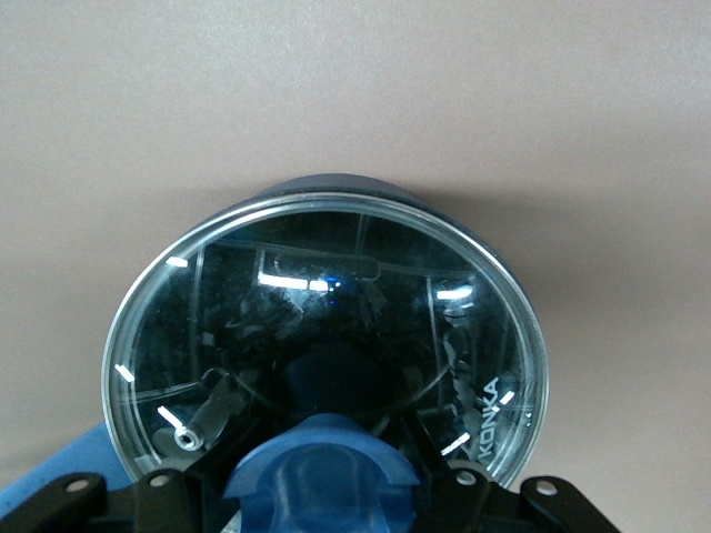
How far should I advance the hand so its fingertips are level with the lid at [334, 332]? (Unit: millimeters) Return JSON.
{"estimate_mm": 27}

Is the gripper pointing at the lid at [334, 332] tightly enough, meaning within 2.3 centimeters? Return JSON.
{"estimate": false}

